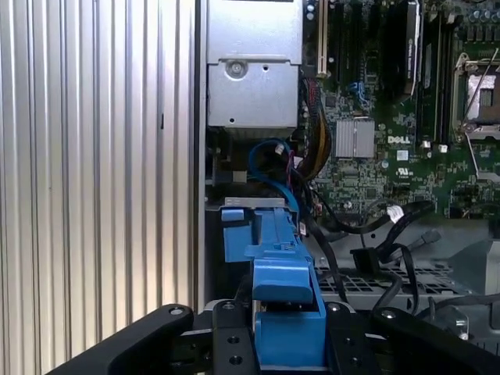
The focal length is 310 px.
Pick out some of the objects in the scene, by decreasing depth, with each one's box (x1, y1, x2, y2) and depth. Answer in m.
- black cable: [325, 231, 348, 243]; 0.360 m
- black cable: [312, 190, 390, 234]; 0.359 m
- green motherboard: [315, 1, 500, 219]; 0.342 m
- blue cable: [347, 82, 368, 105]; 0.342 m
- black cable: [393, 244, 420, 316]; 0.299 m
- black cable: [298, 80, 320, 177]; 0.297 m
- black cable: [291, 168, 313, 209]; 0.288 m
- blue cable: [248, 138, 299, 215]; 0.271 m
- black cable: [299, 202, 348, 303]; 0.264 m
- black cable: [428, 296, 436, 322]; 0.254 m
- black cable: [416, 293, 500, 319]; 0.252 m

